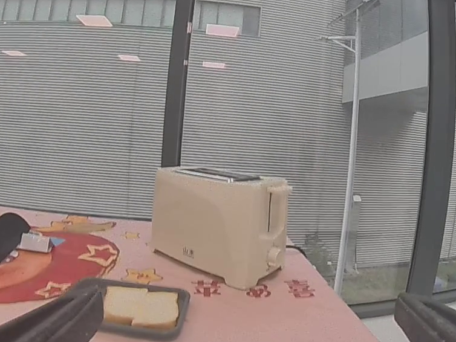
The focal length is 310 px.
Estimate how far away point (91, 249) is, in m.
0.537
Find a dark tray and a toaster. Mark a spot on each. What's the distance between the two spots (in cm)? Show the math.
Dark tray: at (169, 334), depth ≈ 31.1 cm
Toaster: at (217, 221), depth ≈ 47.8 cm
Offset across the image ≈ 9.9 cm
Depth offset = 47.8 - 31.1 = 16.7 cm
Total distance = √(offset across the image² + depth offset²) = √(9.9² + 16.7²) = 19.4 cm
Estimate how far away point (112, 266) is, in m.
0.483
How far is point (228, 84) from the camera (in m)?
1.447
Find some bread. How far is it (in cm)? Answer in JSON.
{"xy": [140, 308], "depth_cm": 34.8}
